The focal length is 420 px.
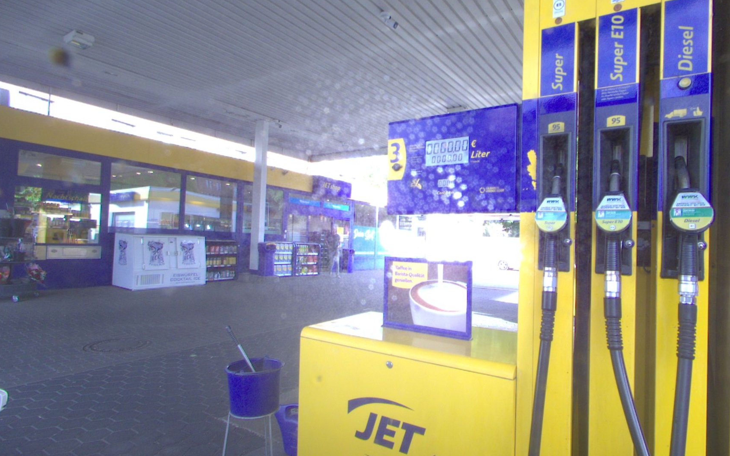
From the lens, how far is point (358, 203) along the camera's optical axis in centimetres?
1796

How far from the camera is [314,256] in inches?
595

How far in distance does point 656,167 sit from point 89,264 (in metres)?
11.1

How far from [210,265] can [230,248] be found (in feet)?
2.58

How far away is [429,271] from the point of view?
2071cm

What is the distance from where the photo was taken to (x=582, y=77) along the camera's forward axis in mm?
1305

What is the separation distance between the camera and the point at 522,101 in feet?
3.91

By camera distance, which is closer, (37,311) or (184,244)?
(37,311)

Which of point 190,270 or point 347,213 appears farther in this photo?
point 347,213

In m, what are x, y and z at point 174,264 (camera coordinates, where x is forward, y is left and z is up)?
(10.34, 4.57, -0.83)

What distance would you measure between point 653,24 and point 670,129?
317mm

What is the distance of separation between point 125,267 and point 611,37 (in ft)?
35.0

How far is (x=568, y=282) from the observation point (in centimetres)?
750

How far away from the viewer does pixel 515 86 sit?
1.16 meters

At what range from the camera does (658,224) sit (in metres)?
1.21

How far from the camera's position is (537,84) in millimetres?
1165

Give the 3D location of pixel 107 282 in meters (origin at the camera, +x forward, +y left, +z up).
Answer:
(10.00, 5.96, -1.21)

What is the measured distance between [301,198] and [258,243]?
3190mm

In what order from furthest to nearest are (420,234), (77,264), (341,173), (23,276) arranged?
1. (341,173)
2. (420,234)
3. (77,264)
4. (23,276)

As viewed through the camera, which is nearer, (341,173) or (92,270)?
(92,270)

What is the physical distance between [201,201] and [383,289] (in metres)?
9.37

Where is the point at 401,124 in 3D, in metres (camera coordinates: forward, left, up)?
(1.44, -0.13, 0.34)

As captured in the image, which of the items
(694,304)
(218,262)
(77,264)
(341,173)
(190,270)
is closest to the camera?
(694,304)
